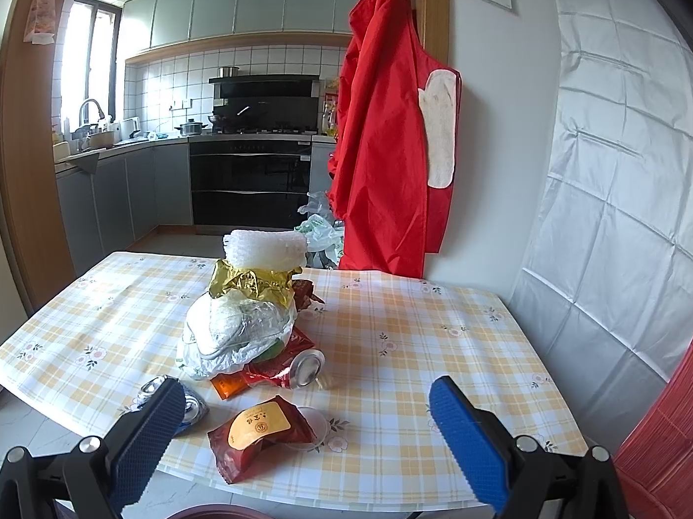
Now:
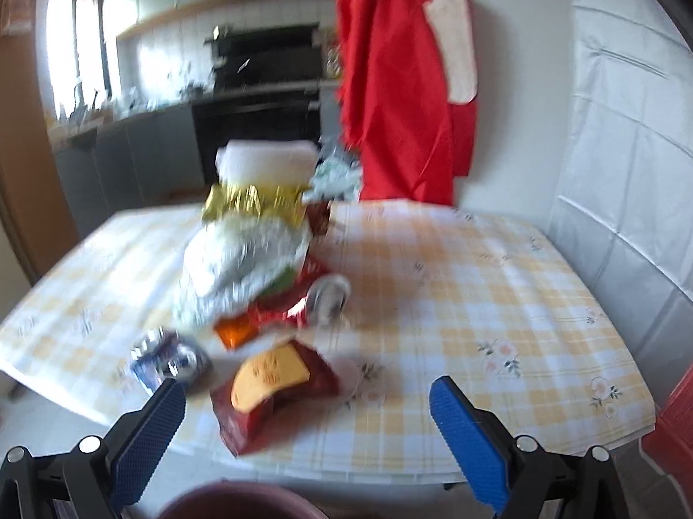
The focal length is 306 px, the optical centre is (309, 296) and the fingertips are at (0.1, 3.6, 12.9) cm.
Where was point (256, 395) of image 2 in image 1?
[249, 438]
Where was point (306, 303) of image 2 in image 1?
[290, 370]
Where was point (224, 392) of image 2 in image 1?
[222, 434]
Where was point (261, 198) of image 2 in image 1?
[259, 279]
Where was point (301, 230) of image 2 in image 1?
[289, 309]
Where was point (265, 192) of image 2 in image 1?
[262, 276]
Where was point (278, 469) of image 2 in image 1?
[261, 495]
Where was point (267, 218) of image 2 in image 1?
[262, 297]
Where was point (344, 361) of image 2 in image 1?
[316, 415]
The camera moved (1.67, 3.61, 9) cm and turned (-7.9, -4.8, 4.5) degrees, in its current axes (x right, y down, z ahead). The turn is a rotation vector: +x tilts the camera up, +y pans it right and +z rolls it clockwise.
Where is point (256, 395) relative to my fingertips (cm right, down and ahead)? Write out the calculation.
In image 1: (249, 438)
Lens distortion: too large to triangulate
Estimated depth ≈ 25.8 cm
Right of the camera ≈ -4.7 cm
Down from the camera ≈ 8.7 cm
Offset = (right, down, depth) - fingertips = (-4.7, 8.7, 25.8) - (0.1, 3.6, 12.9) = (-4.8, 5.1, 12.9) cm
Would closing now pinch that exact spot? no
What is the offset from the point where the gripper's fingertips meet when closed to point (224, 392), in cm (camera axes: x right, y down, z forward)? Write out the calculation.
In image 1: (222, 434)
Lens distortion: too large to triangulate
Estimated depth ≈ 30.0 cm
Right of the camera ≈ -8.8 cm
Down from the camera ≈ 10.1 cm
Offset = (right, down, depth) - fingertips = (-8.8, 10.1, 30.0) - (0.1, 3.6, 12.9) = (-8.9, 6.5, 17.1) cm
Would closing now pinch that exact spot? no
